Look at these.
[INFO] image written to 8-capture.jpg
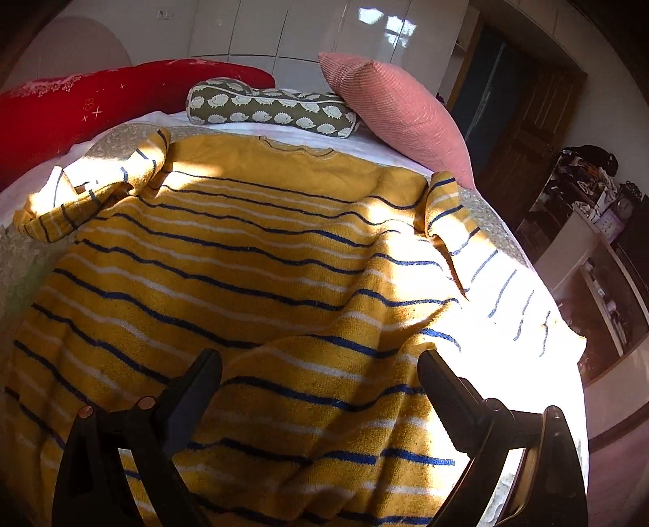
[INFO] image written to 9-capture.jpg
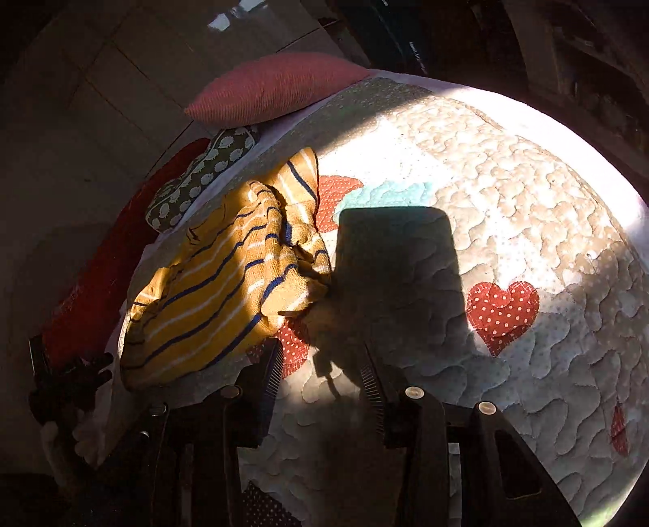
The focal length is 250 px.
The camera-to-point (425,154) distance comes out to 19.2 centimetres.
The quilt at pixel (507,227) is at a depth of 12.2 centimetres.
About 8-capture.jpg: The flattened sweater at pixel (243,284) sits 17.4 centimetres from the camera.
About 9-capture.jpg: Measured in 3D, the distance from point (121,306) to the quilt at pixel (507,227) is 95.7 centimetres.
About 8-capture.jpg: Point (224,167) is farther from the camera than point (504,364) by 11.1 centimetres.
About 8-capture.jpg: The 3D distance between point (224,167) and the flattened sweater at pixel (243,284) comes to 20.3 centimetres.
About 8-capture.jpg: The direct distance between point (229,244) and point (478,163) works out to 321.6 centimetres.
